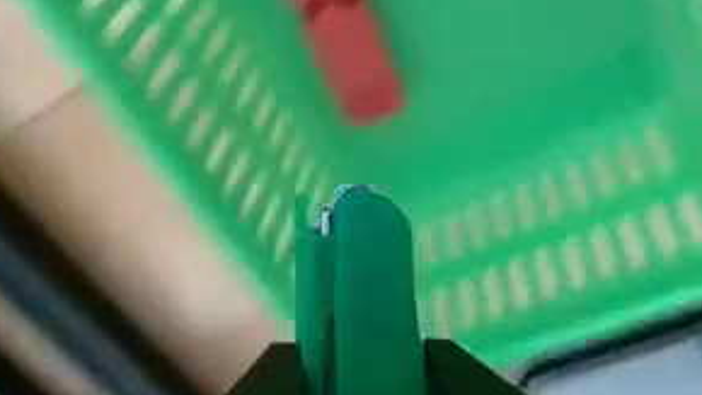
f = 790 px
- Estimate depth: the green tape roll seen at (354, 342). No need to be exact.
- 89 mm.
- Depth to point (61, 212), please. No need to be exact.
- Close to 246 mm.
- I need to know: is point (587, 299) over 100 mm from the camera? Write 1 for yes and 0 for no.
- 1
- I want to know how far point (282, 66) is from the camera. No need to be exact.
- The depth is 211 mm.
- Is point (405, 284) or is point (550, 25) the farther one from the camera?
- It's point (550, 25).
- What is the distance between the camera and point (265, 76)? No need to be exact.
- The camera is 210 mm from point (265, 76).
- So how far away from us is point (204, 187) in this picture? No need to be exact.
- Roughly 179 mm from the viewpoint.
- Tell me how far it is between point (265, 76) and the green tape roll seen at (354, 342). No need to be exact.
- They're about 133 mm apart.
